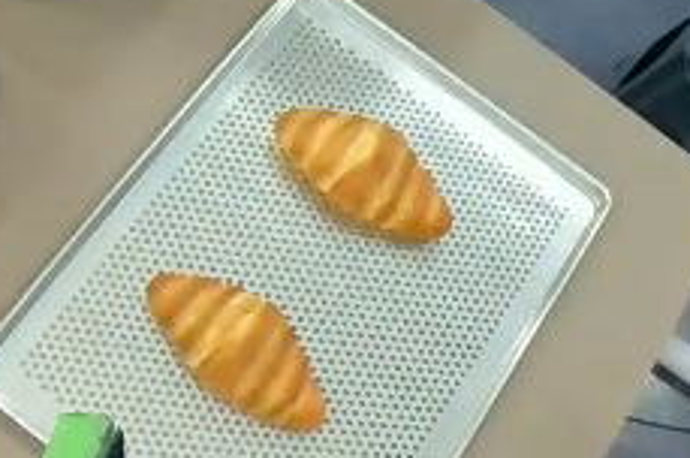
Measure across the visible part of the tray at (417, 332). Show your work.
Physical size ~ 30.8 cm
Edge pixels: (128, 172), (476, 427)
Size in pixels = sqrt((476 - 128)**2 + (427 - 172)**2) = 431 px
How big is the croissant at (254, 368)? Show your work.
Physical size ~ 12.8 cm
Edge pixels: (184, 274), (300, 429)
Size in pixels = sqrt((300 - 184)**2 + (429 - 274)**2) = 194 px
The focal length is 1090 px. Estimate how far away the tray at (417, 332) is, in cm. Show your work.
Depth = focal length * physical size / size in pixels = 1090 * 30.8 / 431 = 77.9 cm
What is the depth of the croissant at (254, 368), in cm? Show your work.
Depth = focal length * physical size / size in pixels = 1090 * 12.8 / 194 = 71.9 cm
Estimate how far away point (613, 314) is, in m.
0.832
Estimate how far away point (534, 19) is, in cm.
200.0
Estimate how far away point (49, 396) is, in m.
0.686
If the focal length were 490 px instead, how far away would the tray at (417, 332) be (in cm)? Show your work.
Depth = focal length * physical size / size in pixels = 490 * 30.8 / 431 = 35.0 cm
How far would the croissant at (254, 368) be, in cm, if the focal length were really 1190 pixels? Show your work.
Depth = focal length * physical size / size in pixels = 1190 * 12.8 / 194 = 78.5 cm
